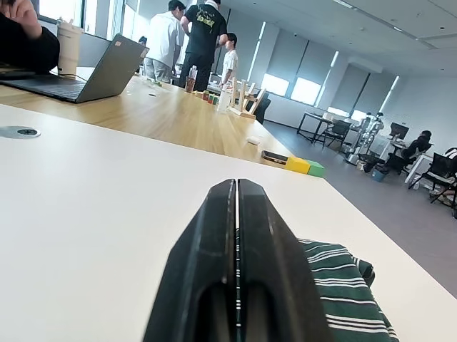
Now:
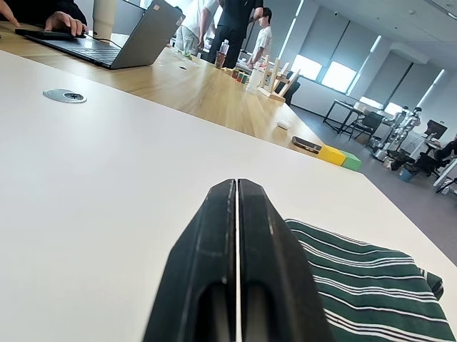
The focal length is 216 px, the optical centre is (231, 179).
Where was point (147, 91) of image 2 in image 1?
[114, 121]
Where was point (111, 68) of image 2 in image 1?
[77, 102]
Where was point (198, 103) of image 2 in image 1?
[168, 127]
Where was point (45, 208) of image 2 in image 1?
[5, 246]
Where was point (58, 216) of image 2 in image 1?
[19, 253]
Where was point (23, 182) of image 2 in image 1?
out of view
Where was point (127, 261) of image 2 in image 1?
[89, 289]
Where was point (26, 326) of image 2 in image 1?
out of view
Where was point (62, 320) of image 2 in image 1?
out of view
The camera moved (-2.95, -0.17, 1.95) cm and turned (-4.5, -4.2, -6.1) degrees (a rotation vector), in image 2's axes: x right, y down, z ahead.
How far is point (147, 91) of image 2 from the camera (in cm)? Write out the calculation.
In image 1: (114, 121)
Lens distortion: small
With the camera's turn undone = (114, 121) rotated by (4.5, 4.2, 6.1) degrees = (139, 94)
Disparity in x = 139 − 147 = -8 px, too small to triangulate
Depth ≈ 56.9 cm
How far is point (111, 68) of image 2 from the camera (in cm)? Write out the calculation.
In image 1: (77, 102)
Lens distortion: small
With the camera's turn undone = (77, 102) rotated by (4.5, 4.2, 6.1) degrees = (105, 71)
Disparity in x = 105 − 111 = -6 px, too small to triangulate
Depth ≈ 60.7 cm
